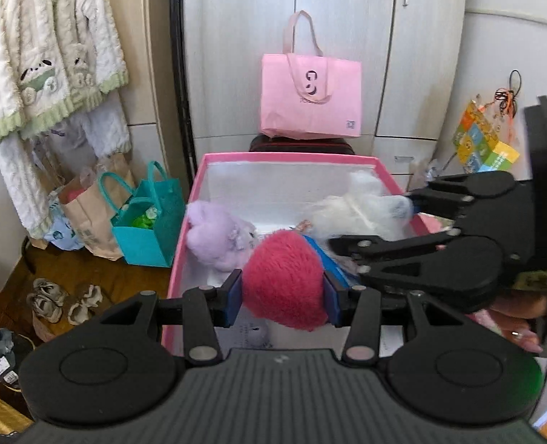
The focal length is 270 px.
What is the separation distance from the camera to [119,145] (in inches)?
36.23

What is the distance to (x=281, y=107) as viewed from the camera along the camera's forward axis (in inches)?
29.52

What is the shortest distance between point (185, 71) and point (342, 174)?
0.748m

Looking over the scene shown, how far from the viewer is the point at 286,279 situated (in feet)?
0.423

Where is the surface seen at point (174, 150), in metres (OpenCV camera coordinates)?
(-0.450, -0.319, 1.122)

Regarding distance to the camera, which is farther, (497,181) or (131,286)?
(131,286)

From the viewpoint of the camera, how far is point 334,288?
115 mm

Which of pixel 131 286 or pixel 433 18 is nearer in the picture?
pixel 433 18

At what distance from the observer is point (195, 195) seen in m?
0.235

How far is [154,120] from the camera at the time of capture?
949 millimetres

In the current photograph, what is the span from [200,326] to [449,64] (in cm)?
120.9

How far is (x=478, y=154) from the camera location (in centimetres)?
65.0

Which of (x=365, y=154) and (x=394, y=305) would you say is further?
(x=365, y=154)

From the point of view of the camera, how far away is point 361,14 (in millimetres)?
657

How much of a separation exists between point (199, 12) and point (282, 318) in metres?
0.883

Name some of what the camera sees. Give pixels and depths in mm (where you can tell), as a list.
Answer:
- open pink box (288, 157): 291 mm
- purple plush toy (219, 239): 203 mm
- fluffy red ball (285, 279): 129 mm
- white net puff (356, 211)

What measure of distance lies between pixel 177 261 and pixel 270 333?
0.090m

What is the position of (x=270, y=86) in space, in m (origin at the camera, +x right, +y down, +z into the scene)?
(-0.010, -0.404, 0.731)
